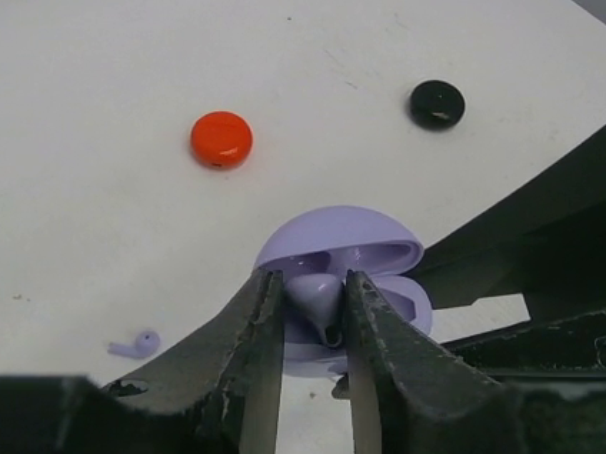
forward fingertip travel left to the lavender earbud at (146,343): 0.087 metres
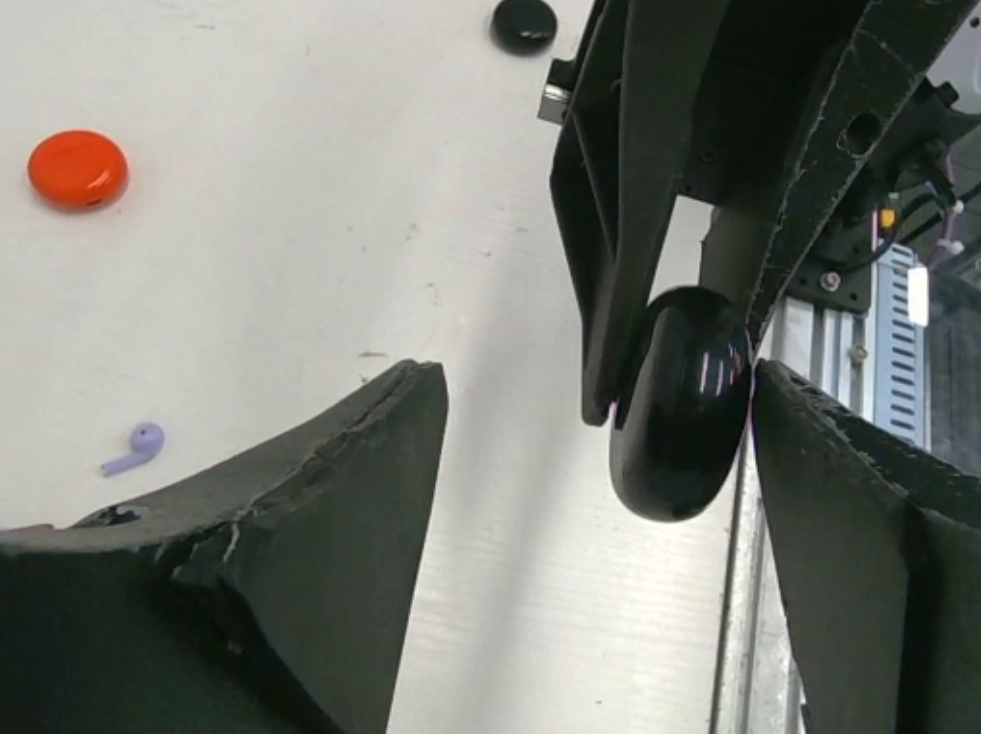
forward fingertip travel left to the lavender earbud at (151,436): 0.105 metres
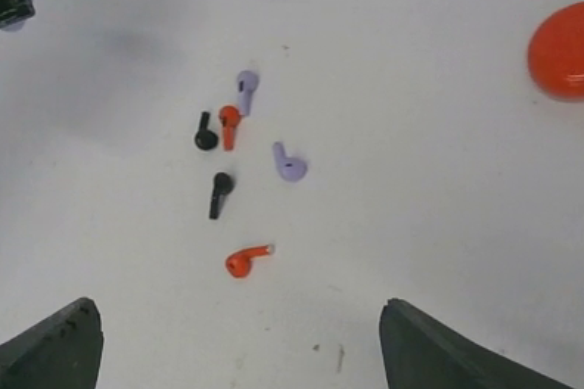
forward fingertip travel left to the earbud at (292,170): 0.185 metres
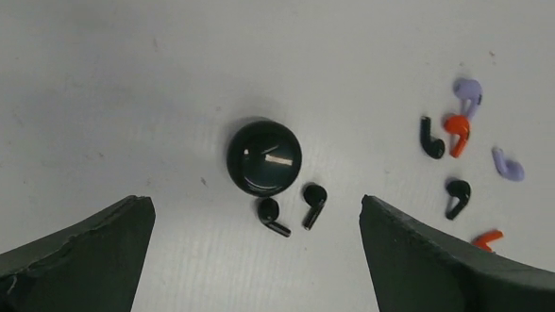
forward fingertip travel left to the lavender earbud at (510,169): 0.102 metres
